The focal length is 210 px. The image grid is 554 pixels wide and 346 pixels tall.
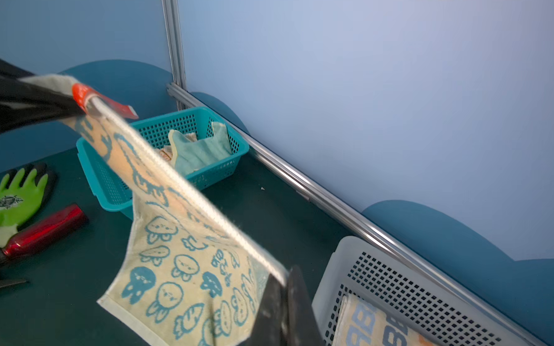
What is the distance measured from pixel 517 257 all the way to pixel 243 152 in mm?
582

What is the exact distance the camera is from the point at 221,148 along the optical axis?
0.623 meters

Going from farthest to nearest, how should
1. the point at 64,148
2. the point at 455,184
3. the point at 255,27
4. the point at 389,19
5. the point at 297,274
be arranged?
1. the point at 64,148
2. the point at 255,27
3. the point at 455,184
4. the point at 389,19
5. the point at 297,274

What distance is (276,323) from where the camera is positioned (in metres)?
0.067

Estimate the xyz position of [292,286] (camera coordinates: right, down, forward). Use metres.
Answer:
(0.006, 0.039, 0.079)

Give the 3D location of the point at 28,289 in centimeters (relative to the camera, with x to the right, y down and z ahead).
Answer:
(-44.6, 19.5, 38.0)

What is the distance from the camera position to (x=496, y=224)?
0.372 meters

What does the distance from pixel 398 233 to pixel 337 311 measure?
0.703 ft

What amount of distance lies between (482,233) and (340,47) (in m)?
0.417

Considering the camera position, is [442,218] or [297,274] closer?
[297,274]

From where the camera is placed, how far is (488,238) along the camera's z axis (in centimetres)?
38.8

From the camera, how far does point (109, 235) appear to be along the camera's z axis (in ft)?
1.530

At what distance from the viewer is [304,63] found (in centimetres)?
45.5

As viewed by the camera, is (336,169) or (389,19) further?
(336,169)

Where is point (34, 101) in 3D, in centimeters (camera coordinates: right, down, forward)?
(-16.0, -4.4, 13.3)

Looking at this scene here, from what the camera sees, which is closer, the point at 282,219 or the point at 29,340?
the point at 29,340

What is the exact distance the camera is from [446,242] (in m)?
0.437

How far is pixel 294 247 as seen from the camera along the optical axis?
1.709 ft

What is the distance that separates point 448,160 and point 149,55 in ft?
2.859

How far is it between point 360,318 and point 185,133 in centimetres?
65.8

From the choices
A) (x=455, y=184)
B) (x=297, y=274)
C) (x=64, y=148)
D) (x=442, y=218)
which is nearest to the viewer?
(x=297, y=274)

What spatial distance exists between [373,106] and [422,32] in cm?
12.8

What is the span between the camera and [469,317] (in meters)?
0.385
